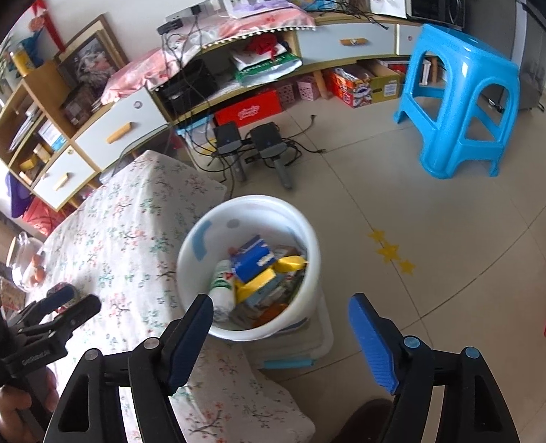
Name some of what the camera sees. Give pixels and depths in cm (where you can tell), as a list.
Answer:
- white AD milk bottle [223,292]: 28.5 cm
- glass jar [23,259]
- cabinet [124,126]: 66.5 cm
- blue carton [252,257]: 29.8 cm
- white trash bucket [310,237]: 25.5 cm
- blue plastic stool [462,99]

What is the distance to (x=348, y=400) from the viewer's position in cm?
36.9

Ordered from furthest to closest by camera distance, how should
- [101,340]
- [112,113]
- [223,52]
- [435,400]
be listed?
[223,52]
[112,113]
[435,400]
[101,340]

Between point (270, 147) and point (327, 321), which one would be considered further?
point (270, 147)

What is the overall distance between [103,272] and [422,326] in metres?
0.67

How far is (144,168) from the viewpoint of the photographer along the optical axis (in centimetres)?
41.3

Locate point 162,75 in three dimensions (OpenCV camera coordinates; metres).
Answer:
(-0.377, -0.502, 0.595)

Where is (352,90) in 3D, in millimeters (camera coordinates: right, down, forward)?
(317, -545, 791)

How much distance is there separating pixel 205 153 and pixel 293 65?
0.49 metres

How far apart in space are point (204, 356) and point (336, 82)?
105.8 centimetres

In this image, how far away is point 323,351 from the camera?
34.2cm

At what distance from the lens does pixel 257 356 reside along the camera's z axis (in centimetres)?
36.2

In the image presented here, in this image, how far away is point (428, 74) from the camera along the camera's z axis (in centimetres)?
84.4

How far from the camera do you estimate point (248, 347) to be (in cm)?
37.5

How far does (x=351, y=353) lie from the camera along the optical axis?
1.400ft

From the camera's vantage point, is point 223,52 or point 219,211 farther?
point 223,52

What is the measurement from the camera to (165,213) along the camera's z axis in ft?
1.14

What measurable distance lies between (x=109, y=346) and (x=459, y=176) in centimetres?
100.1
